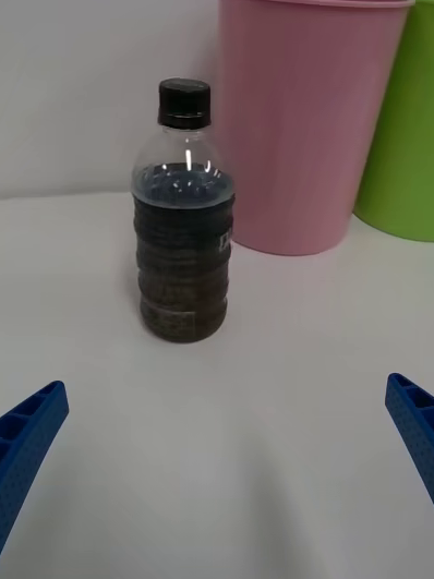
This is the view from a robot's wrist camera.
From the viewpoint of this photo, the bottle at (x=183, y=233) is 26.6 centimetres away.
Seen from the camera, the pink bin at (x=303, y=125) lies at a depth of 34.3 centimetres.
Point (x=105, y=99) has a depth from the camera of 45.5 centimetres.
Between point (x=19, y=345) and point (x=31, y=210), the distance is 21.1 centimetres.
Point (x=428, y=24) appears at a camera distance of 34.5 centimetres.
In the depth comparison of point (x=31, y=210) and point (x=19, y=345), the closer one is point (x=19, y=345).
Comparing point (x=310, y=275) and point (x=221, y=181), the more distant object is point (x=310, y=275).
